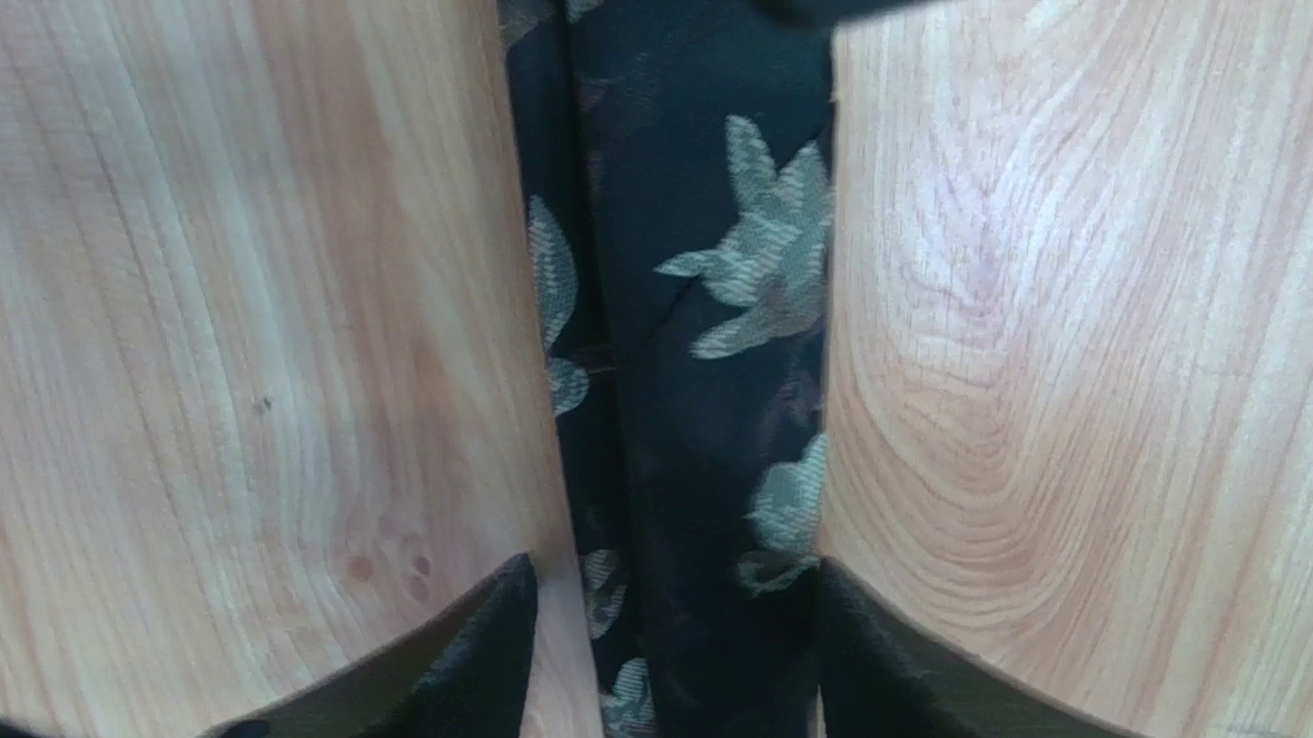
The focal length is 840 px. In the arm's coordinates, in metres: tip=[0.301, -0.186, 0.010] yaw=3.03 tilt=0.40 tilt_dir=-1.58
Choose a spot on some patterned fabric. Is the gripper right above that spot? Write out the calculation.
Patterned fabric: pixel (671, 92)
Spot straight below the gripper: (675, 580)
Gap right in the image ≈ -0.001 m
Gap up in the image ≈ 0.079 m
Image right, in the arm's axes = (cos(yaw), sin(yaw)) = (cos(3.03), sin(3.03)) = (-0.994, 0.111)
Image up, in the arm's axes = (-sin(yaw), cos(yaw)) = (-0.111, -0.994)
Move = gap right · image right + gap up · image up = -0.001 · (-0.994, 0.111) + 0.079 · (-0.111, -0.994) = (-0.008, -0.079) m
Target = tip + move = (0.301, -0.186) + (-0.008, -0.079) = (0.293, -0.265) m
Length of the move = √((-0.008)² + (-0.079)²) = 0.079 m
Lined up (within 0.02 m)? 0.079 ≥ 0.02, so no
